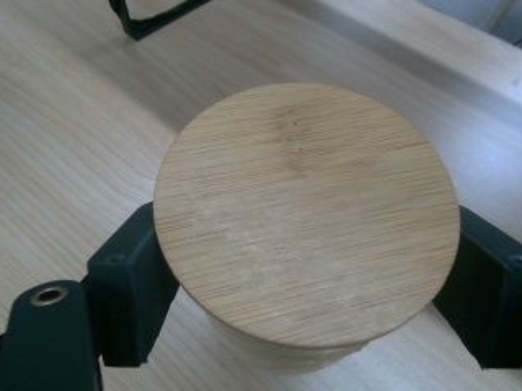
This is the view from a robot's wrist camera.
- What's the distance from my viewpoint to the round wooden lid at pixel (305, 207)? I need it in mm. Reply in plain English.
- Measured from the camera, the round wooden lid at pixel (305, 207) is 76 mm away.
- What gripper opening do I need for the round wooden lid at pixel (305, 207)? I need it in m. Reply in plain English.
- The round wooden lid at pixel (305, 207) has a width of 0.07 m.
